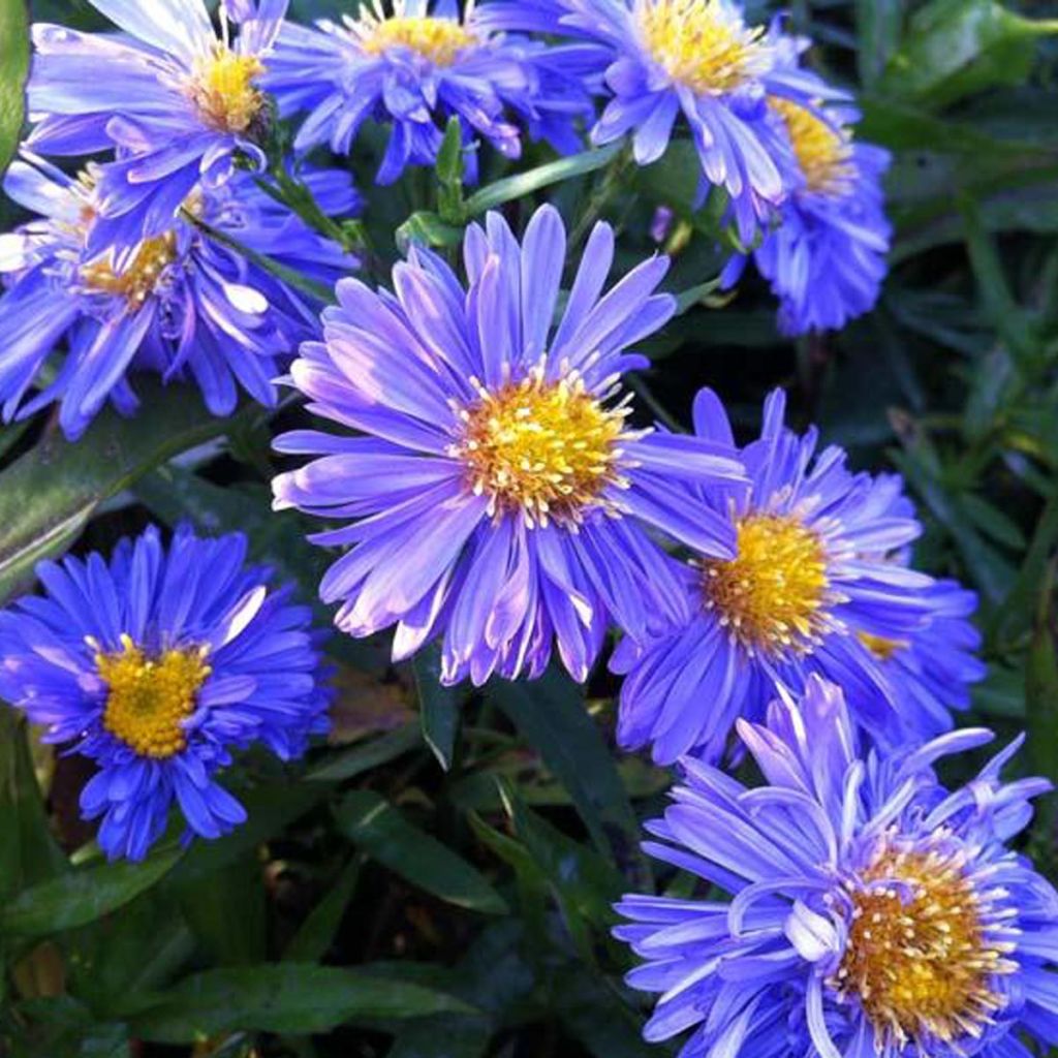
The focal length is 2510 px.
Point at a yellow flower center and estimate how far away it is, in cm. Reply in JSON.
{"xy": [924, 951], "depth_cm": 19.8}
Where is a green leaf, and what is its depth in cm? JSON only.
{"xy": [279, 1001], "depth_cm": 21.6}
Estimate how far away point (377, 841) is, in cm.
22.9
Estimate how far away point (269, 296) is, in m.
0.21
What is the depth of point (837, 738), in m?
0.20
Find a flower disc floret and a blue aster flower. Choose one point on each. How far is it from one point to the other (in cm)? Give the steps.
Flower disc floret: at (541, 447), depth ≈ 19.7 cm
Blue aster flower: at (499, 456), depth ≈ 19.7 cm
Difference in the image plane ≈ 0.3 cm
Depth difference = 19.7 − 19.7 = 0.0 cm
Straight-line distance = √(difference in the image plane² + depth difference²) = √(0.3² + 0.0²) = 0.3 cm
